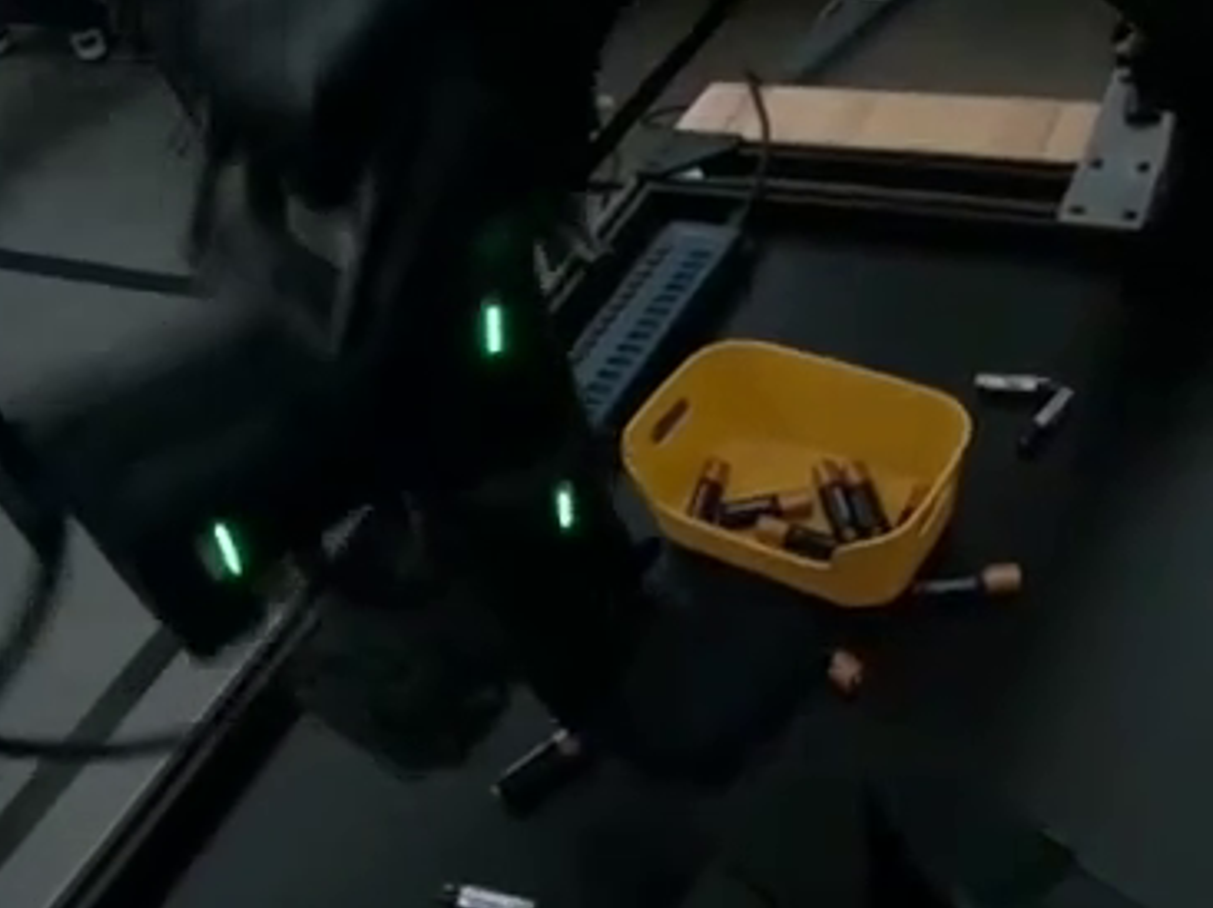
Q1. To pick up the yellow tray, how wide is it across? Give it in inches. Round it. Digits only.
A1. 6

